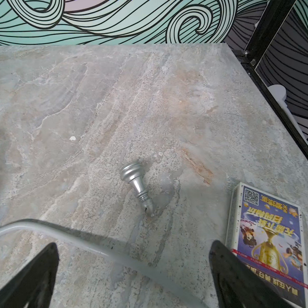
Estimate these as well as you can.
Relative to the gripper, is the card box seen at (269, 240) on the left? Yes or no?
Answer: no
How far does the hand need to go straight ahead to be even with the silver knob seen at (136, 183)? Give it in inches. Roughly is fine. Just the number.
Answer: 4
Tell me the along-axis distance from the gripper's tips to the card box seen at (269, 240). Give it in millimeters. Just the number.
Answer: 49
